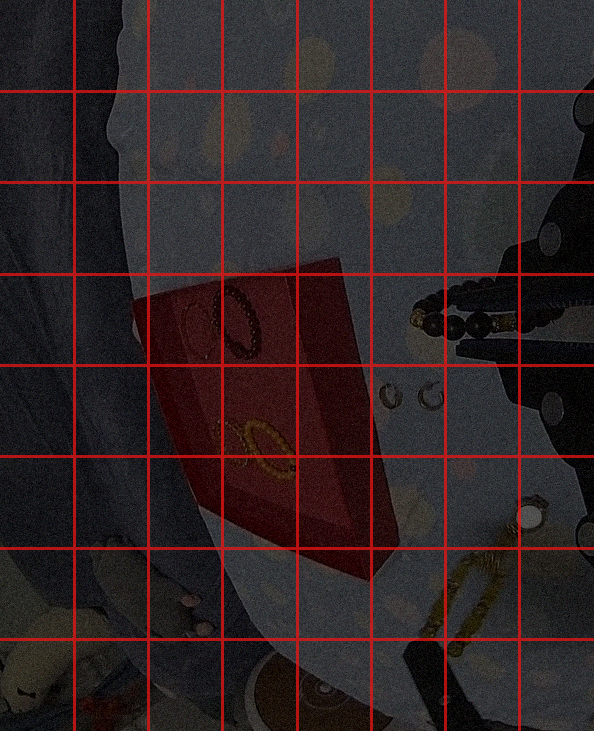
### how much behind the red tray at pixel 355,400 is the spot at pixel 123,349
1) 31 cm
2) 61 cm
2

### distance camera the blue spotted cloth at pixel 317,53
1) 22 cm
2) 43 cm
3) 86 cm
1

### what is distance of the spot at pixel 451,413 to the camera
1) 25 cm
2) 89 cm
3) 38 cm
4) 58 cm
1

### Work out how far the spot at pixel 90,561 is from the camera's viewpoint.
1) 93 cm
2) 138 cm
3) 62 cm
2

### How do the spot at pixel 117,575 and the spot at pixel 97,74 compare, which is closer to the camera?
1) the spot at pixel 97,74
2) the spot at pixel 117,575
1

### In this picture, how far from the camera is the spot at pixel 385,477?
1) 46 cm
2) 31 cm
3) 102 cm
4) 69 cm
2

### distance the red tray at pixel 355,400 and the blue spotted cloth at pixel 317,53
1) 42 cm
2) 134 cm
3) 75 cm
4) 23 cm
4

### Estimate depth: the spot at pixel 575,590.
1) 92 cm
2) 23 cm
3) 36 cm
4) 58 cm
2

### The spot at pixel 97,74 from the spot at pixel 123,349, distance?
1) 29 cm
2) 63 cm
2

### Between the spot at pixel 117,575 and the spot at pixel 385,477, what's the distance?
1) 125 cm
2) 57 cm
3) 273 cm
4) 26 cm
1

